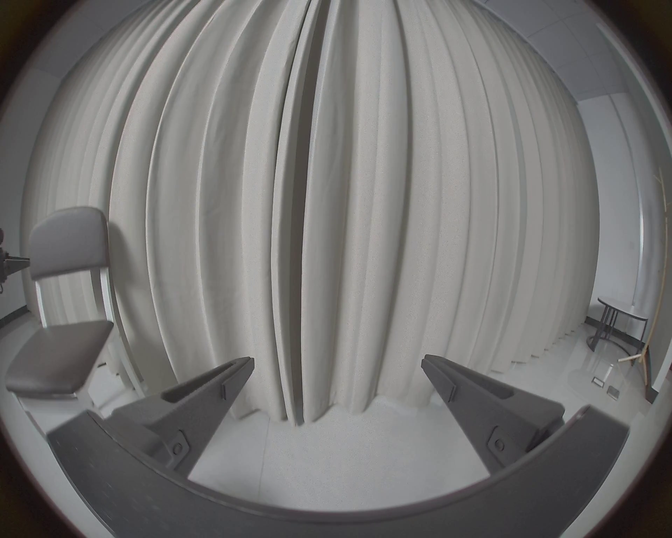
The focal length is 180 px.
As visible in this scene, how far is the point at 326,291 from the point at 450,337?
1.505 feet

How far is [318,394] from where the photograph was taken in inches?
20.89

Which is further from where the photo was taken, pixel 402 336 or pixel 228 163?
pixel 402 336

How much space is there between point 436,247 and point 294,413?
717 mm

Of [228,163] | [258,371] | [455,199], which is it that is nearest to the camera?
[228,163]

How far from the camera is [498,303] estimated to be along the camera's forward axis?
1.806 feet

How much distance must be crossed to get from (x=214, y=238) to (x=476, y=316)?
0.859 m

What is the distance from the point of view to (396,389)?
603mm

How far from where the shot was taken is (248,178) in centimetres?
41.9

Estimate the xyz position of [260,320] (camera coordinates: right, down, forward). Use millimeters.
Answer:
(-204, 138, 466)

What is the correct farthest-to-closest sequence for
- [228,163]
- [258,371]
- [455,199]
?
[258,371]
[455,199]
[228,163]

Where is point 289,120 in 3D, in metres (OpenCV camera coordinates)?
(-0.111, -0.367, 0.362)

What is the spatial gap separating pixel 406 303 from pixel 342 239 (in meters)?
0.285

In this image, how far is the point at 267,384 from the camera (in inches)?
19.81

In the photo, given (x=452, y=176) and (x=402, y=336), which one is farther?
(x=402, y=336)

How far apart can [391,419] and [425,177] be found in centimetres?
89.5

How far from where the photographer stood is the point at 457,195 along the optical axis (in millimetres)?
455

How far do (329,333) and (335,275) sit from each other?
17.0cm

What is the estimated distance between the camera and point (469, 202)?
444 millimetres

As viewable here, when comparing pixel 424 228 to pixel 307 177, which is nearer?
pixel 307 177

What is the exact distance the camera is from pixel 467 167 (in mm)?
425

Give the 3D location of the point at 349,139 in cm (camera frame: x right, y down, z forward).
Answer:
(4.0, -36.6, 44.4)

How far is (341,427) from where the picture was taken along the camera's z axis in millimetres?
561
